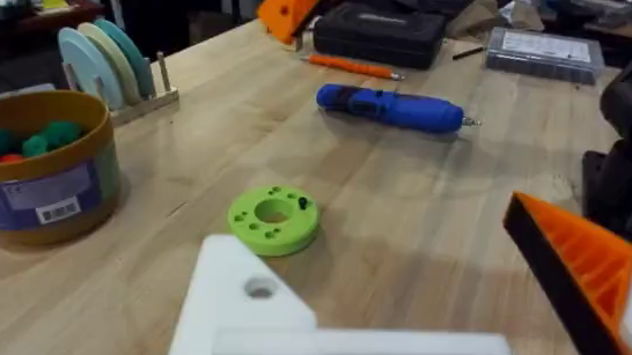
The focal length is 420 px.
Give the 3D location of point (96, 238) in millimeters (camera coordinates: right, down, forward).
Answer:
(-210, 59, 403)

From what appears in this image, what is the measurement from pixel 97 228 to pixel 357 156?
0.991 ft

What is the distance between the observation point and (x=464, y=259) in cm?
39.1

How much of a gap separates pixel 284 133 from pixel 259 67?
249 mm

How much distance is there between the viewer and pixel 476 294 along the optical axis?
359 mm

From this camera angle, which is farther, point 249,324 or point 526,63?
point 526,63

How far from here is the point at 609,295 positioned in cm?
14.9

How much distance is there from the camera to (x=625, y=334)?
0.485 ft

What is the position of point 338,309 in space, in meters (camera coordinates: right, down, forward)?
(0.018, 0.108, 0.343)

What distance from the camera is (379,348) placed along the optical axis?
0.100m

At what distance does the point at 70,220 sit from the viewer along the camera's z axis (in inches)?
14.97

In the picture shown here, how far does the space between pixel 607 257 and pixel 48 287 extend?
1.291 ft

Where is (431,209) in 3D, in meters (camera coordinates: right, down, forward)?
(0.123, 0.035, 0.450)

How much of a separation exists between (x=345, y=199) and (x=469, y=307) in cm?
16.8

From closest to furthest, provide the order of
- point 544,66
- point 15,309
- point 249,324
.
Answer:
point 249,324, point 15,309, point 544,66

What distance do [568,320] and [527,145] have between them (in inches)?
18.12

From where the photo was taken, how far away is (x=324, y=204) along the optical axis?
0.453 meters

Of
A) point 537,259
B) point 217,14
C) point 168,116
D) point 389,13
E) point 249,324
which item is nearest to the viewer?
point 249,324

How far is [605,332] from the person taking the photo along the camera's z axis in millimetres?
140

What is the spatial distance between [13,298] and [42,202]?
3.19 inches

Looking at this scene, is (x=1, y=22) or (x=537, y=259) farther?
(x=1, y=22)

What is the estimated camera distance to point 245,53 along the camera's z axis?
0.836m

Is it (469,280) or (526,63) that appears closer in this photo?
(469,280)
